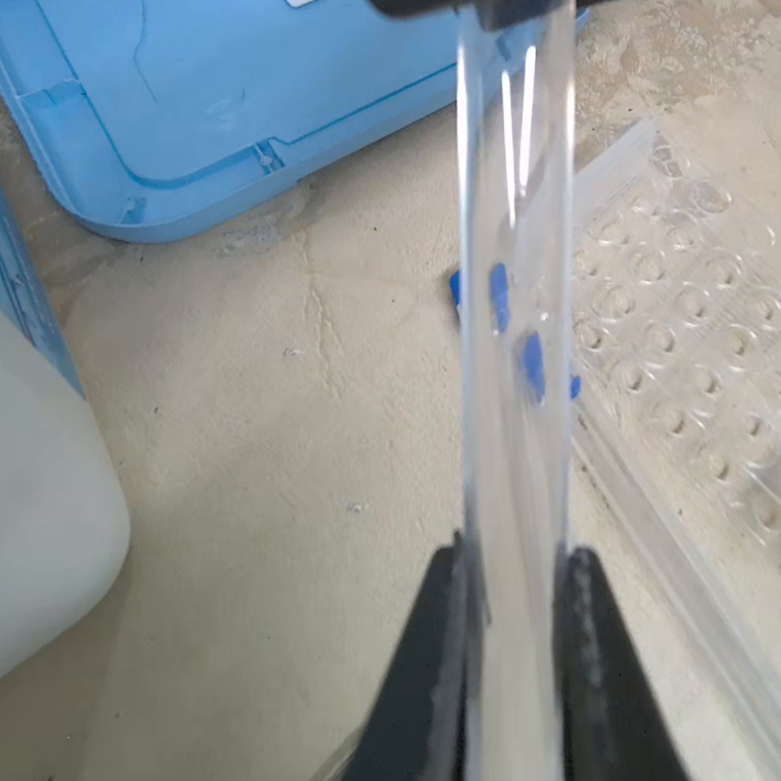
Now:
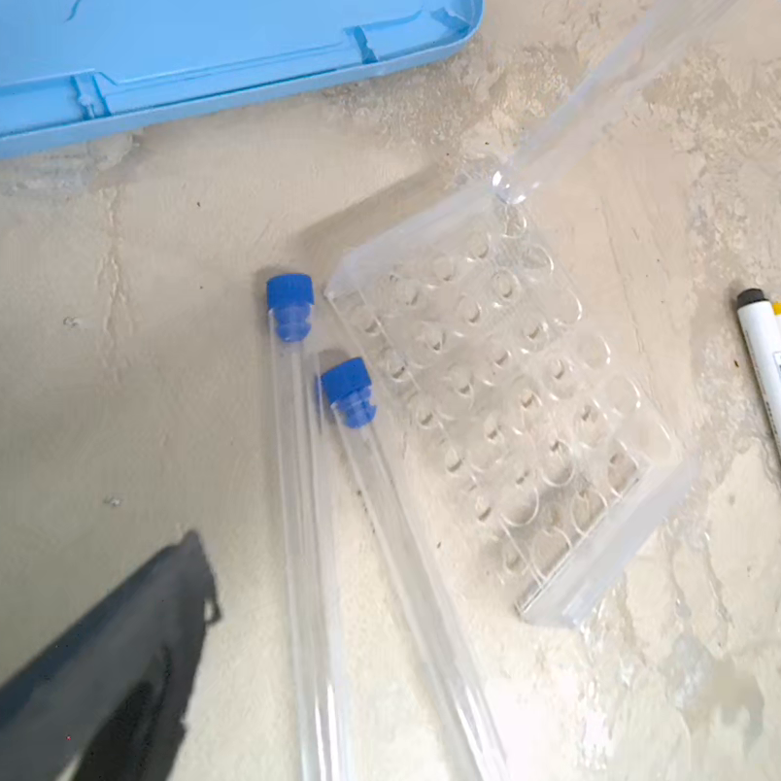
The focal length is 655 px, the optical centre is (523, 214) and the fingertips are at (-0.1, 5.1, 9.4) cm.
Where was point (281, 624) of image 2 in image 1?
[536, 608]
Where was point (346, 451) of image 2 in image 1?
[560, 428]
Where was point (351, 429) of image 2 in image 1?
[560, 406]
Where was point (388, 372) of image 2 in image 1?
[584, 345]
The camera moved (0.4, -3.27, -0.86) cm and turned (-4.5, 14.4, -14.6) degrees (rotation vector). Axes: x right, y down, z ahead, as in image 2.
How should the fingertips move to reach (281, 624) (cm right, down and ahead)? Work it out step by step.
In image 1: (536, 608)
Lens distortion: small
With the camera's turn undone = (536, 608) rotated by (4.5, -14.4, 14.6) degrees = (278, 527)
Shift in y = 527 - 624 = -97 px
Pixels from centre = 527 - 214 = 313 px
Depth = (focal length × move down - pixels from centre × move ahead) / shift = (655 × (-3.27) - 313 × (-0.86)) / (-97) = (-2141.85 - (-269.18)) / (-97) = -1872.67 / (-97) = 19.3 cm
Right of the camera ≈ -7.1 cm
Down from the camera ≈ 11.3 cm
Offset = (right, down, depth) - fingertips = (-7.1, 11.3, 19.3) - (-0.1, 5.1, 9.4) = (-7.0, 6.2, 9.9) cm
Is that point where the fingertips would close? no
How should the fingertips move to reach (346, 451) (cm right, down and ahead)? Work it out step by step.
In image 1: (560, 428)
Lens distortion: small
With the camera's turn undone = (560, 428) rotated by (4.5, -14.4, 14.6) degrees = (347, 359)
Shift in y = 359 - 451 = -92 px
Pixels from centre = 359 - 214 = 145 px
Depth = (focal length × move down - pixels from centre × move ahead) / shift = (655 × (-3.27) - 145 × (-0.86)) / (-92) = (-2141.85 - (-124.7)) / (-92) = -2017.15 / (-92) = 21.9 cm
Right of the camera ≈ -6.0 cm
Down from the camera ≈ 7.4 cm
Offset = (right, down, depth) - fingertips = (-6.0, 7.4, 21.9) - (-0.1, 5.1, 9.4) = (-5.9, 2.3, 12.5) cm
Is that point where the fingertips would close? no
